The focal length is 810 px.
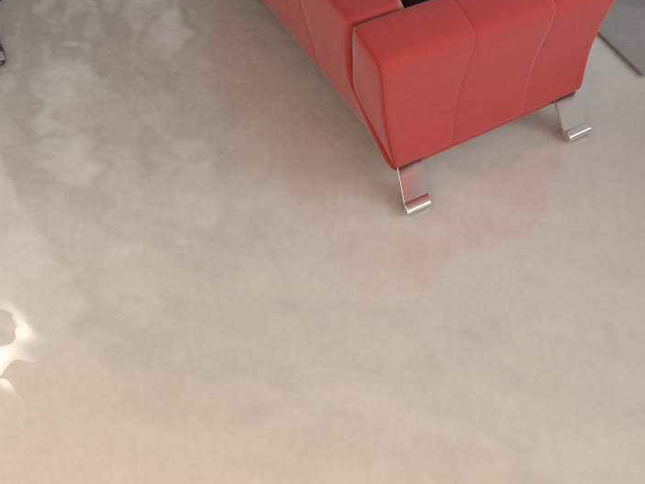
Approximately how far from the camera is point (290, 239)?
9.39 feet

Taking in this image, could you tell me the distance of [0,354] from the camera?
103 inches

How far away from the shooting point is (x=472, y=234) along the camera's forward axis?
285 centimetres

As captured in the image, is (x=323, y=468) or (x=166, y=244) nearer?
(x=323, y=468)

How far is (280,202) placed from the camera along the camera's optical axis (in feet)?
9.73

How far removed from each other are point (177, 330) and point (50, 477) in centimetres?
59

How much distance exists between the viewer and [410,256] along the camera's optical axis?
281cm

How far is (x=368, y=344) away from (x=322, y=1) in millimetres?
1104

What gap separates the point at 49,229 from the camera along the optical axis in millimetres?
2918

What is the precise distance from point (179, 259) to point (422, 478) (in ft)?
3.63

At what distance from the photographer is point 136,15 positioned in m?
3.64

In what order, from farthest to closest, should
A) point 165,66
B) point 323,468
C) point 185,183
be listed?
point 165,66 → point 185,183 → point 323,468

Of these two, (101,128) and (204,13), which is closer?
(101,128)

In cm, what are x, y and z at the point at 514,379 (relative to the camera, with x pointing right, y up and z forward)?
(59, -42, 252)

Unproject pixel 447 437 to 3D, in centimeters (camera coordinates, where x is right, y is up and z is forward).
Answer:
(37, -58, 241)

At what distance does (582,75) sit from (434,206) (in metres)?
0.74

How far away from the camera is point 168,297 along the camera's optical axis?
273 centimetres

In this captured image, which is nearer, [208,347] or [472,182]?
[208,347]

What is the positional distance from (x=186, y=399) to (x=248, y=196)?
82cm

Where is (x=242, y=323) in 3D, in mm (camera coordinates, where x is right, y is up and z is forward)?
(-264, -269, 2663)

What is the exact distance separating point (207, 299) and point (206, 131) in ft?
2.58

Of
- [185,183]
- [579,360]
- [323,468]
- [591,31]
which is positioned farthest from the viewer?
[185,183]

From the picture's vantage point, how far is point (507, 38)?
2.57m
